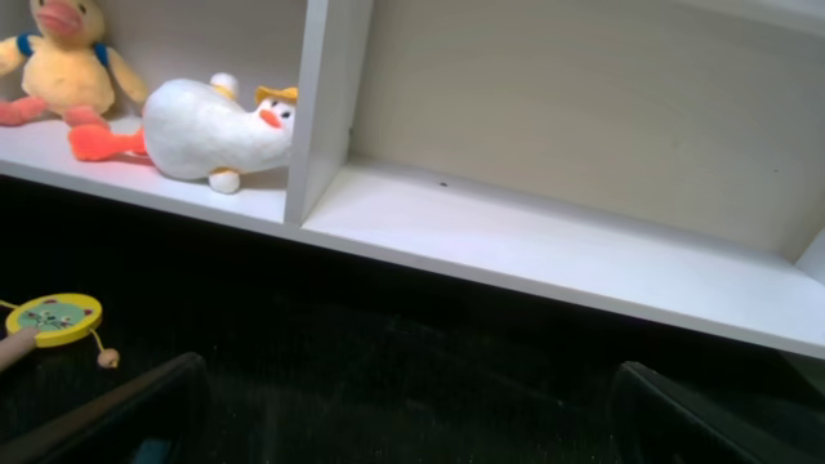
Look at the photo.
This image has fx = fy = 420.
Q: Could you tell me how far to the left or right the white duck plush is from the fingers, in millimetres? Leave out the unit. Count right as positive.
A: -149
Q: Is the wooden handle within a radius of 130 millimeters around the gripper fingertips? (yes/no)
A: No.
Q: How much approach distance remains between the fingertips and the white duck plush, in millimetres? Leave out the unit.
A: 231
